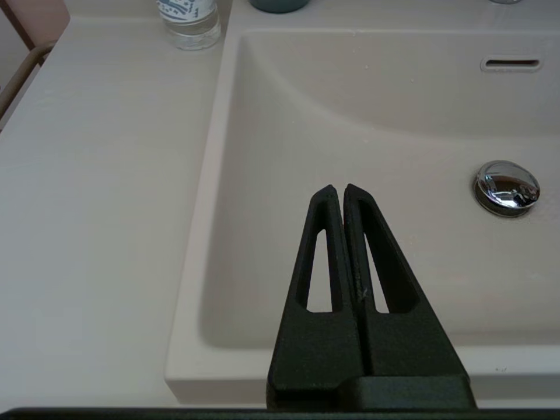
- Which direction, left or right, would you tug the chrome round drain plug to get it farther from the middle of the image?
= right
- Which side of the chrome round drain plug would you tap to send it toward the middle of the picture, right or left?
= right
